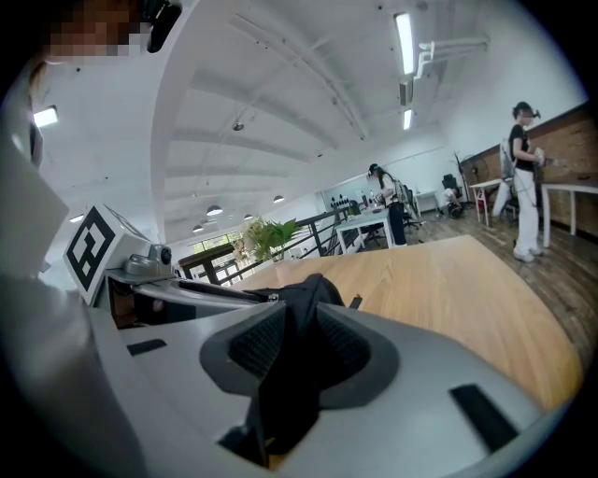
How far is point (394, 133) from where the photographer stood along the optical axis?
381.0cm

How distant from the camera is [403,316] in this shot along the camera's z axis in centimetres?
22.7

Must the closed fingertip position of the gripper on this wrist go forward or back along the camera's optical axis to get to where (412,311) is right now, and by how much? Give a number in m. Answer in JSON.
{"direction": "forward", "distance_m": 0.122}

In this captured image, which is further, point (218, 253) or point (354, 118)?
point (354, 118)

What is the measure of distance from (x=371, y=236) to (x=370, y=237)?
0.07 m

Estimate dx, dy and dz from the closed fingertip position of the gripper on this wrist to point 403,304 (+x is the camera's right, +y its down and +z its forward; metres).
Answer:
(0.239, 0.106, 0.152)

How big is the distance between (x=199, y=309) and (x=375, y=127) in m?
5.95

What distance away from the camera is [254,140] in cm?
355.4

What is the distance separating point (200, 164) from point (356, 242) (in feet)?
16.02

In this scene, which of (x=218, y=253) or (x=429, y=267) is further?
(x=218, y=253)

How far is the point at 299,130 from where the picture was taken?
3.64m

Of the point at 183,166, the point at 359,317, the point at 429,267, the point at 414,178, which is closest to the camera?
the point at 359,317

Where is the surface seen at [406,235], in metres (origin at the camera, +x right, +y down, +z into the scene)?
(2.430, 0.013, 2.775)

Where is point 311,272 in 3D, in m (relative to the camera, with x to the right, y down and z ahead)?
(0.051, 0.177, 0.658)

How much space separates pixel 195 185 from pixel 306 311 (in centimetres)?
550.7

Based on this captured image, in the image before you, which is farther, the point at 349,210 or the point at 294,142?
the point at 294,142

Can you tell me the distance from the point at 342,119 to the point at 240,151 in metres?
3.20

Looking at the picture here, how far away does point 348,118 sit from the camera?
3.13 metres

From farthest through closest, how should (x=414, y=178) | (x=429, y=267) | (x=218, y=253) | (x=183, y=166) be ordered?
(x=414, y=178) → (x=183, y=166) → (x=218, y=253) → (x=429, y=267)

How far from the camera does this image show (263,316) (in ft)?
0.26

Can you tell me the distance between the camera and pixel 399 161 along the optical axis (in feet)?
13.30

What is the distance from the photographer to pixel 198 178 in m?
3.75

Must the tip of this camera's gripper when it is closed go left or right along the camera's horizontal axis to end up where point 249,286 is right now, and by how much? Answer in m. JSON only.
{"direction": "left", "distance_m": 0.270}

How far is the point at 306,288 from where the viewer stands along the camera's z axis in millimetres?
126

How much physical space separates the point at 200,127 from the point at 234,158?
1.61 metres

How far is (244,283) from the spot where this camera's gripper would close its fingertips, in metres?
0.80

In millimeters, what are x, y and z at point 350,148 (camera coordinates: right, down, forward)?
(1997, -3454, 4929)
